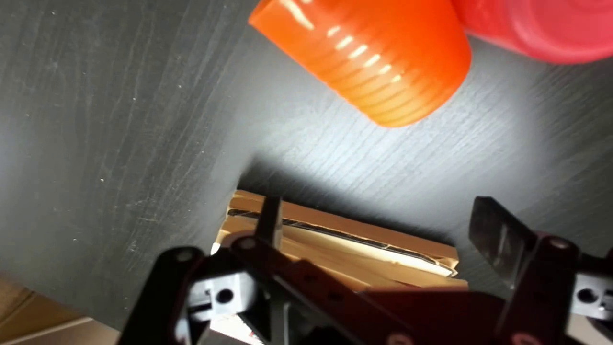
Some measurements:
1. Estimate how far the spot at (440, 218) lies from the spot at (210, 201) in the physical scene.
180 mm
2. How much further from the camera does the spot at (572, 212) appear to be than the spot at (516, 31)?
130 mm
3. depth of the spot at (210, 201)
285 mm
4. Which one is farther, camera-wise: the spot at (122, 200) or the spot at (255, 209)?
the spot at (122, 200)
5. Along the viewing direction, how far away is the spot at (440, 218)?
264 mm
